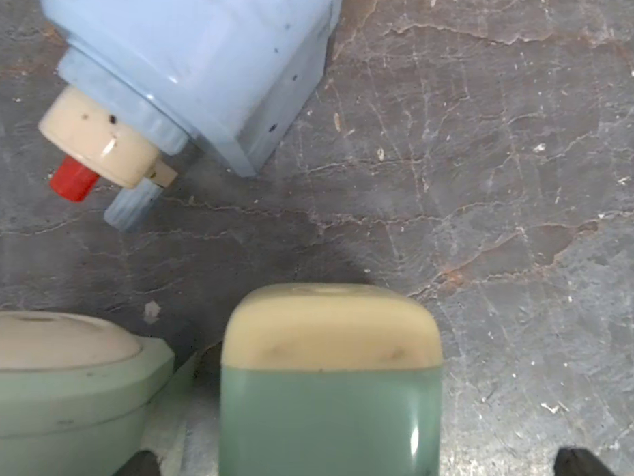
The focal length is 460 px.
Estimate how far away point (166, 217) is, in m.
0.176
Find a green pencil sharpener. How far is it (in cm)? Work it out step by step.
Pixel: (327, 464)
Opposite edges: (217, 461), (438, 466)
Apparent size = √((438 − 217)² + (466 − 461)²) = 221 px
True size ≈ 5.1 cm
Distance = focal length × true size / apparent size = 460 × 5.1 / 221 = 10.6 cm
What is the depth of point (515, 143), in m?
0.197
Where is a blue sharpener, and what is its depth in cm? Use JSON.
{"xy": [195, 1], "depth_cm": 9.7}
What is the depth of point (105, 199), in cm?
17.4
